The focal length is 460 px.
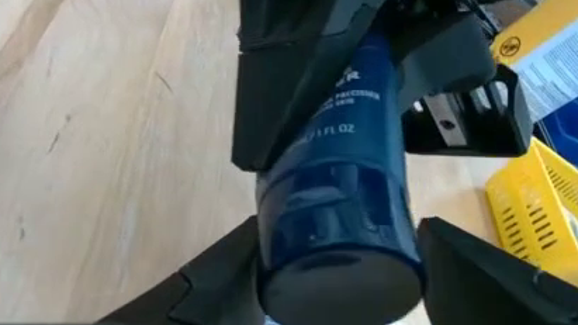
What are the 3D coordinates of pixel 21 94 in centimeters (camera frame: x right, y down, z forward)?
(-10.2, -2.6, 17.5)

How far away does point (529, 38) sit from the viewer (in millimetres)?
468

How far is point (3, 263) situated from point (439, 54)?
0.145m

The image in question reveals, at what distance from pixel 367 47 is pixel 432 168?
25.4 cm

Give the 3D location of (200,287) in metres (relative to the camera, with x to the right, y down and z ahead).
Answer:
(-0.013, 0.019, 0.070)

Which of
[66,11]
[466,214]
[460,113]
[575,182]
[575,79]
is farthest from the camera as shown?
[575,79]

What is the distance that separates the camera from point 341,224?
0.261 ft

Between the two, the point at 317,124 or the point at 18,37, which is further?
the point at 18,37

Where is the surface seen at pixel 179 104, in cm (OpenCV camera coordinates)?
(-5.3, -2.8, 22.2)

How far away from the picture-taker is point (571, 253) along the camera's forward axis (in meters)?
0.304

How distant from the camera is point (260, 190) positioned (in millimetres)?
99

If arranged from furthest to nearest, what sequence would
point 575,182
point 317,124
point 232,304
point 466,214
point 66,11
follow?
1. point 575,182
2. point 466,214
3. point 66,11
4. point 317,124
5. point 232,304

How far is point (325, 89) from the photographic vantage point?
4.02 inches

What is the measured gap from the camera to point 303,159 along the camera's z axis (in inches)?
3.62

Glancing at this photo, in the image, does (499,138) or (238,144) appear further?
(499,138)

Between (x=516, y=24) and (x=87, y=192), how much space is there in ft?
1.580

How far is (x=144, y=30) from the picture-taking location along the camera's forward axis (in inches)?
9.22

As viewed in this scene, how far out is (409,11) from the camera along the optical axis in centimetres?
13.6

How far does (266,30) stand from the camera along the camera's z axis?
0.375 feet

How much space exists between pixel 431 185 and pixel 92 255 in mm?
249

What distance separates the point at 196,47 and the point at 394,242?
20.4cm

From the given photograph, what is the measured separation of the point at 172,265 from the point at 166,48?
11.7 cm

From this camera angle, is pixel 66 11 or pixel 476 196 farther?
pixel 476 196
